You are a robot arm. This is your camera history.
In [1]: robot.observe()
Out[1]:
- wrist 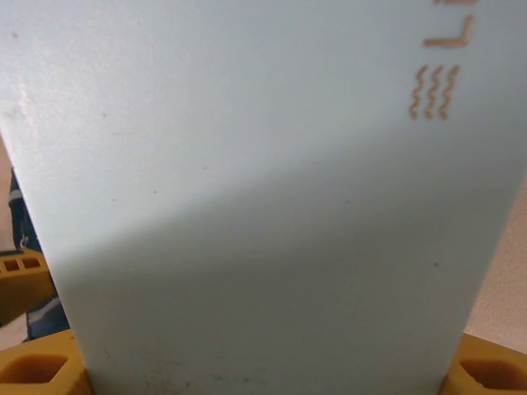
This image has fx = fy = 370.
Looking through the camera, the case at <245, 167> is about 48 mm away.
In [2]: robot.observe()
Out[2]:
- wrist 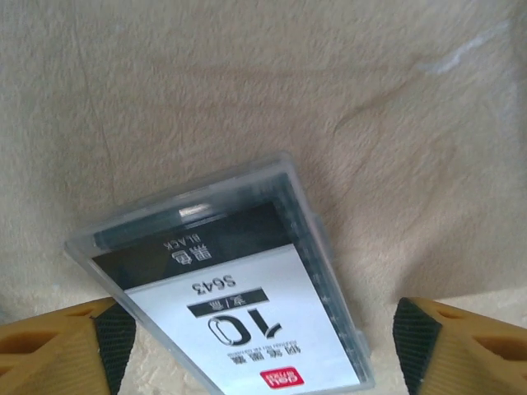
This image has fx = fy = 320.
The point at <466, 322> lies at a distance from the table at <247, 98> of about 71 mm.
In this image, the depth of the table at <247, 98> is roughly 60 mm.
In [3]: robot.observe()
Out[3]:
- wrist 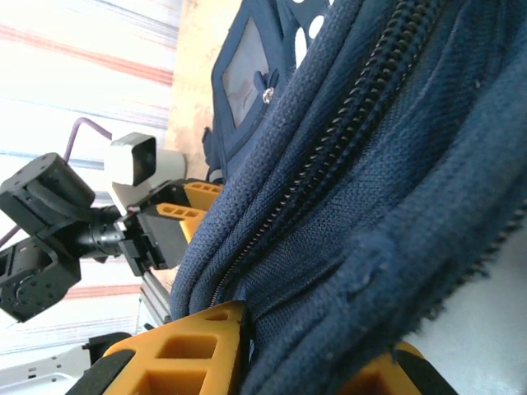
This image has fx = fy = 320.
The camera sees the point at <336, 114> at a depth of 68 mm.
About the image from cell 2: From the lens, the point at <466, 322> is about 75 mm away.
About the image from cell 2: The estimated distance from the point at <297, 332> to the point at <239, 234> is 39 mm.
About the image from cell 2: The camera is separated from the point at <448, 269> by 83 mm.
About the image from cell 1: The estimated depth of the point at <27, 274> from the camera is 237 mm.
